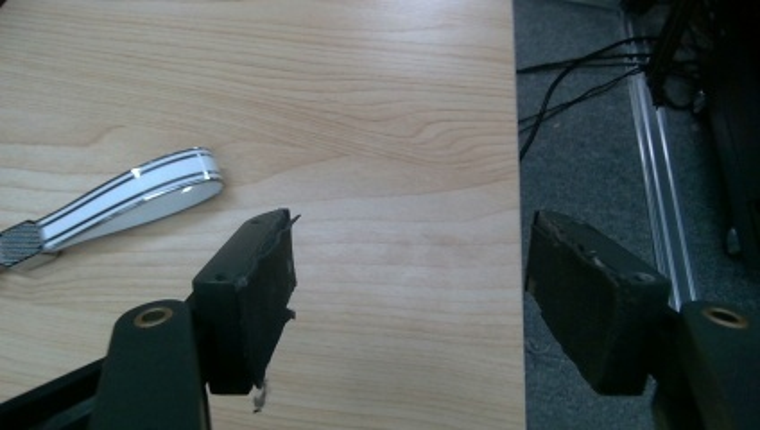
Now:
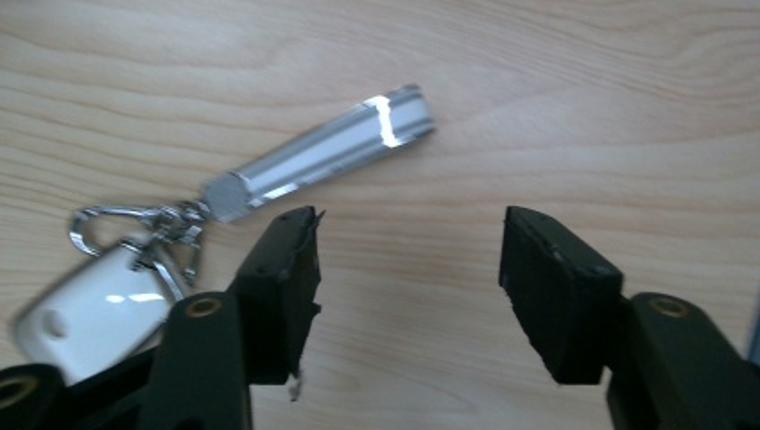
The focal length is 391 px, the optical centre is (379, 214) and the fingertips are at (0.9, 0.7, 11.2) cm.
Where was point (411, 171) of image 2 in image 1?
[211, 222]
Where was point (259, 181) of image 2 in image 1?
[57, 227]
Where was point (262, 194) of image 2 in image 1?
[59, 238]
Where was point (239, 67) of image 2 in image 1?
[68, 145]
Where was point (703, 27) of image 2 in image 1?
[431, 119]
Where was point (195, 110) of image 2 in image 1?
[16, 178]
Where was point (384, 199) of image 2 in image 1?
[183, 247]
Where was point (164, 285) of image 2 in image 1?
out of view
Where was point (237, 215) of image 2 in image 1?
[31, 262]
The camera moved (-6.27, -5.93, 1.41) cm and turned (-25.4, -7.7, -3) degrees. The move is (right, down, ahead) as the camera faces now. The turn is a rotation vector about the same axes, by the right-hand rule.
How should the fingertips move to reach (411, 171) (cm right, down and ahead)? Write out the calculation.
Same point in image 1: (211, 222)
Lens distortion: small
Corrected for the turn = (211, 222) rotated by (25.4, 7.7, 3) degrees = (262, 34)
Parallax in x = 262 - 411 = -149 px
Pixels from centre = 262 - 379 = -117 px
Depth = (focal length * move right - pixels from centre * move ahead) / parallax = (391 * (-6.27) - (-117) * 1.41) / (-149) = (-2451.57 - (-164.97)) / (-149) = -2286.6 / (-149) = 15.3 cm
Right of the camera = (x - centre x) * depth / focal length = (411 - 379) * 15.3 / 391 = 1.3 cm
Down from the camera = (y - centre y) * depth / focal length = (171 - 214) * 15.3 / 391 = -1.7 cm
From the fingertips = (right, down, depth) - fingertips = (1.3, -1.7, 15.3) - (0.9, 0.7, 11.2) = (0.4, -2.4, 4.1) cm
Between the fingers? no
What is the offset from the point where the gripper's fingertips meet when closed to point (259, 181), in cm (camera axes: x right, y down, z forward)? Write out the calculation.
Same point in image 1: (57, 227)
Lens distortion: small
Corrected for the turn = (57, 227) rotated by (25.4, 7.7, 3) degrees = (117, 35)
Parallax in y = 35 - 181 = -146 px
Pixels from centre = 35 - 214 = -179 px
Depth = (focal length * move down - pixels from centre * move ahead) / parallax = (391 * (-5.93) - (-179) * 1.41) / (-146) = (-2318.63 - (-252.39)) / (-146) = -2066.24 / (-146) = 14.2 cm
Right of the camera = (x - centre x) * depth / focal length = (259 - 379) * 14.2 / 391 = -4.4 cm
Down from the camera = (y - centre y) * depth / focal length = (181 - 214) * 14.2 / 391 = -1.2 cm
From the fingertips = (right, down, depth) - fingertips = (-4.4, -1.2, 14.2) - (0.9, 0.7, 11.2) = (-5.3, -1.9, 3.0) cm
Between the fingers? no
